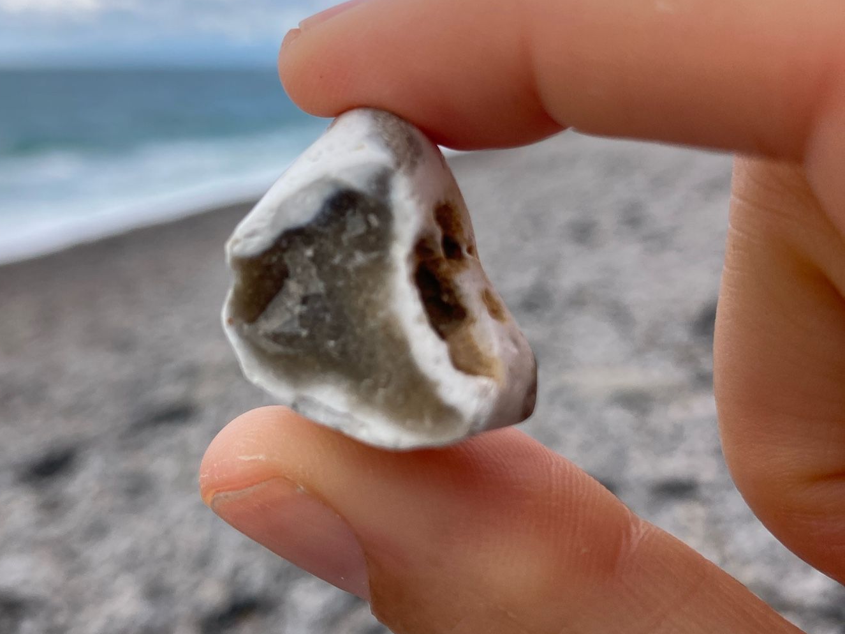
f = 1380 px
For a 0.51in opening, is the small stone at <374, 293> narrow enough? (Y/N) N
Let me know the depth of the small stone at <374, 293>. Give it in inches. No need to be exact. 4in
